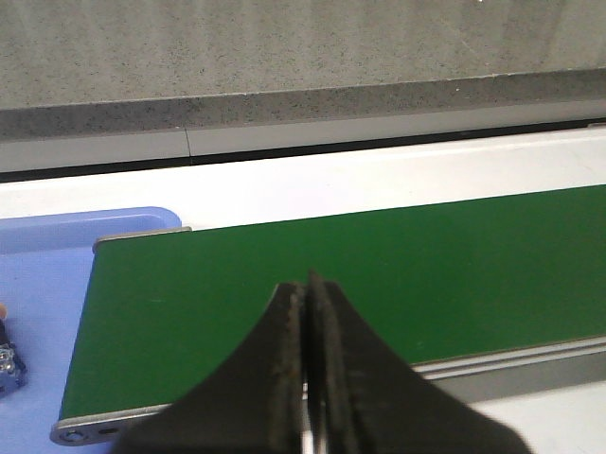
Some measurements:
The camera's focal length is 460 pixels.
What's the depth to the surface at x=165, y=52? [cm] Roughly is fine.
About 59 centimeters.
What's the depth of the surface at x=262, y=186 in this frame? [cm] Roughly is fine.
55 centimeters or so.
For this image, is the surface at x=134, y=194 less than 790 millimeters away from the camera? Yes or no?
Yes.
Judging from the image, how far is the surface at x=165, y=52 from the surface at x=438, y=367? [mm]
Best guess: 492 millimeters.
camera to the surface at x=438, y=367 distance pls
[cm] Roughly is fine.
Looks like 31 centimeters.
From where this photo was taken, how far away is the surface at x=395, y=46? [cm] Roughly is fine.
Looks like 61 centimeters.
